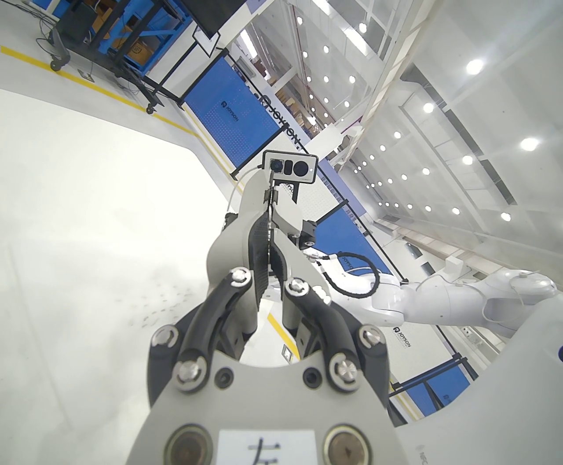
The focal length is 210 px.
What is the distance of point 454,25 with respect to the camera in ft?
8.33

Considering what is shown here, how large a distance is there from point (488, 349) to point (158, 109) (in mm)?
6782

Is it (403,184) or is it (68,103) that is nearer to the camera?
(68,103)

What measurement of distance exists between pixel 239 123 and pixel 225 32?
1164 millimetres

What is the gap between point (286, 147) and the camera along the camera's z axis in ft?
10.62

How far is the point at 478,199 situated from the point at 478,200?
0.03 m

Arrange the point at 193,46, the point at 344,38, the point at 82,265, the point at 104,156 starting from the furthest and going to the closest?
the point at 344,38 → the point at 193,46 → the point at 104,156 → the point at 82,265

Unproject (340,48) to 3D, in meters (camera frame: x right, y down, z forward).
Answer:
(1.490, -4.115, 4.463)

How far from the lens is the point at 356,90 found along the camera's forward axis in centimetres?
534.4

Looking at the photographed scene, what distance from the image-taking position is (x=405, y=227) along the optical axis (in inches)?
260.49

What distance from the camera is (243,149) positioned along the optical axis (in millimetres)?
3366

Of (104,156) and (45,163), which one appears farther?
(104,156)

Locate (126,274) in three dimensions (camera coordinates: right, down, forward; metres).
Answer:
(-0.212, 0.060, 0.295)

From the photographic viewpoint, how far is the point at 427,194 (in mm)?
5838

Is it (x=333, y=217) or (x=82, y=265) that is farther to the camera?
(x=333, y=217)

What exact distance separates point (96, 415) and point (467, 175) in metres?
6.26

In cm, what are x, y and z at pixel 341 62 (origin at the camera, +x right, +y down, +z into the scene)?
(168.6, -421.7, 499.5)

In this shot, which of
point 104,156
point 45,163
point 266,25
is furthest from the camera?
point 266,25

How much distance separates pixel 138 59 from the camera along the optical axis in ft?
8.02

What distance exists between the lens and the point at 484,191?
4283 mm

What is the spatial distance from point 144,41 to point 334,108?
17.927 feet

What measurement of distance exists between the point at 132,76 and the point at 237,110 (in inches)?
58.44

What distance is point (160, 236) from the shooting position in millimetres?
395
